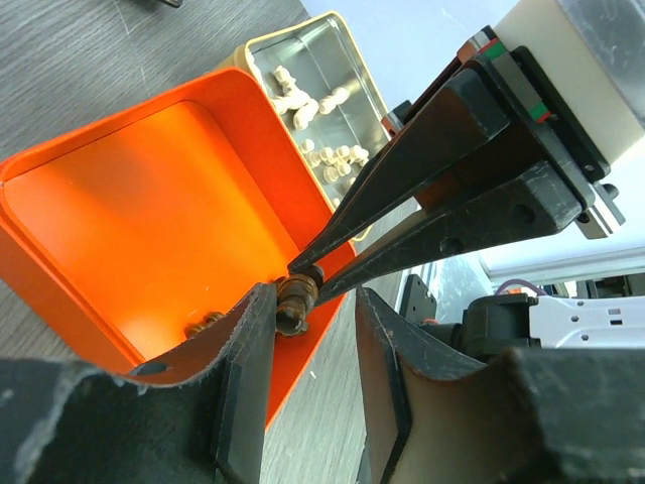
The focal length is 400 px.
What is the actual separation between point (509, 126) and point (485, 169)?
21 mm

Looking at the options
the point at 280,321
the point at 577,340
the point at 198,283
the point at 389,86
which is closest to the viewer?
the point at 280,321

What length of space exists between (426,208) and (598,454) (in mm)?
144

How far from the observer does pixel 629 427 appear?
0.031 metres

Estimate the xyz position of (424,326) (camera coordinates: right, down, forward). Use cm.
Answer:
(12.0, 9.7, 46.8)

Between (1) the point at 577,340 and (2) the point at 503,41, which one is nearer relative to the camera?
(2) the point at 503,41

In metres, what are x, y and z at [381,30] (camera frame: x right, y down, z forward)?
(0.073, -0.269, 0.495)

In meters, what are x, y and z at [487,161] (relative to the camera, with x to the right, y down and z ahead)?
(0.058, -0.029, 0.141)

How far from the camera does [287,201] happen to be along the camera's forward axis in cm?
33.2

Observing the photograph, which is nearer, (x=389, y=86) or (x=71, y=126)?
(x=71, y=126)

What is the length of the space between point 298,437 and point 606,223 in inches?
10.75

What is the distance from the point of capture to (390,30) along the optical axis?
493 millimetres

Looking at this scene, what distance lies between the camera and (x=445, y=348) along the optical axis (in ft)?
0.286

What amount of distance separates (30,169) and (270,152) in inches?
6.14

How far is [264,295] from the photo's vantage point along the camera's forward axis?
0.126 m

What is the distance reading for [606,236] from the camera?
130 millimetres

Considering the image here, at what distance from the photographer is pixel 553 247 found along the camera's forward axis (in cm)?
64.9

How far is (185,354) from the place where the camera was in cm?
8.1

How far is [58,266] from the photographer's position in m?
0.163

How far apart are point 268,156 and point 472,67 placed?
0.691 ft

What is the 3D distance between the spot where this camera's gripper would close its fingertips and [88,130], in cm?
13.2

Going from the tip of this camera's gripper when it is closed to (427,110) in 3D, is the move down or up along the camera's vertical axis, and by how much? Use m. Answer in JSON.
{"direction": "up", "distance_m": 0.063}

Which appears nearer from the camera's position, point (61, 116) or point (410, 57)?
point (61, 116)

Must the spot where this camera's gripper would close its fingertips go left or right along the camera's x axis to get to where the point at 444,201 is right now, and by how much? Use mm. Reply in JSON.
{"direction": "right", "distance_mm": 52}

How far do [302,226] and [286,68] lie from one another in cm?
17.3

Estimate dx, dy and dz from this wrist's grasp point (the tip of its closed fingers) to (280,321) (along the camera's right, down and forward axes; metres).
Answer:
(-0.013, 0.011, 0.001)

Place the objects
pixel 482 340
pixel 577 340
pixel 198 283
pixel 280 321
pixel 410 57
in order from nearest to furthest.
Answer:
pixel 280 321 → pixel 198 283 → pixel 577 340 → pixel 482 340 → pixel 410 57
